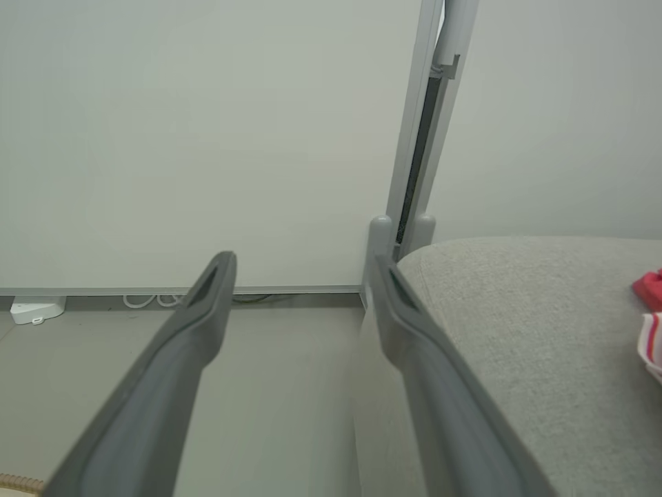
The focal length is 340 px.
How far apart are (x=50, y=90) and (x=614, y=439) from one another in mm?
678

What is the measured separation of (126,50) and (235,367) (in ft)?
1.72

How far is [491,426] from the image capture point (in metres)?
0.06

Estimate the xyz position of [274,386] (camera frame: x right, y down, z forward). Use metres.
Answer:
(-0.098, 0.238, 0.577)

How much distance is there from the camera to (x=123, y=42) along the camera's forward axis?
41.7 centimetres

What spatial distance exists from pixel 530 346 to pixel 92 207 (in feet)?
2.07

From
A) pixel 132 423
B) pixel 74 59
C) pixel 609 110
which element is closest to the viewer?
pixel 132 423

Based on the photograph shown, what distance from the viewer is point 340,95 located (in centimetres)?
49.3

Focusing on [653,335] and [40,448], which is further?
[40,448]

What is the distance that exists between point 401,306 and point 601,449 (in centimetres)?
17.0

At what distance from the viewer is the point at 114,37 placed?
0.41m

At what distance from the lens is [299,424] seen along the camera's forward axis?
525 millimetres

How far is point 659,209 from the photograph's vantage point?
681mm

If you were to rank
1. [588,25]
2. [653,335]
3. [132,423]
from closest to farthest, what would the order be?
[132,423] < [653,335] < [588,25]

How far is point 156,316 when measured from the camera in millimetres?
689

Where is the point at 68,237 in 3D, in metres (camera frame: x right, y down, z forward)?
(-0.467, -0.019, 0.560)

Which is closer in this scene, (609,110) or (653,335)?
(653,335)

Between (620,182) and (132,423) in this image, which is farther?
(620,182)

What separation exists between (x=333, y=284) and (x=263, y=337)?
17.7 cm

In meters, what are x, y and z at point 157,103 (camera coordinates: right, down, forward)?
(-0.250, -0.209, 0.464)

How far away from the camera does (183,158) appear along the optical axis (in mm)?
512

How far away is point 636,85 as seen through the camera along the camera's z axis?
53.7 cm

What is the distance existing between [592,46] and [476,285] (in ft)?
1.53
